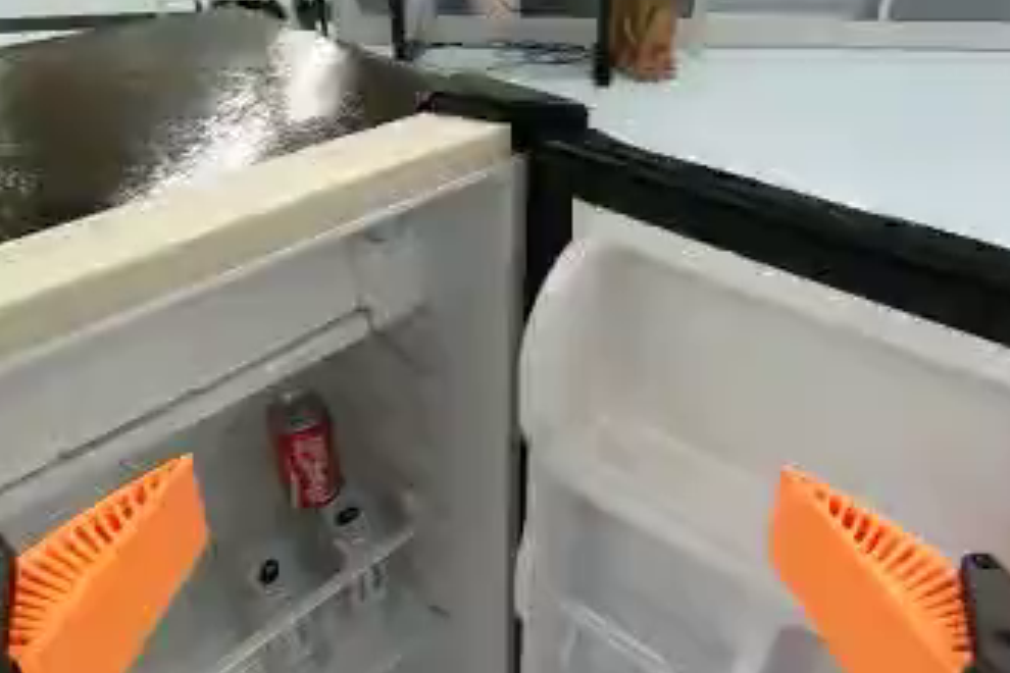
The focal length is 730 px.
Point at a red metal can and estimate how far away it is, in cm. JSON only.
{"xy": [301, 426], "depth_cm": 63.7}
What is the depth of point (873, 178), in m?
2.277
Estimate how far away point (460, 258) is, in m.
0.492
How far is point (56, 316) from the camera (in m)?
0.279
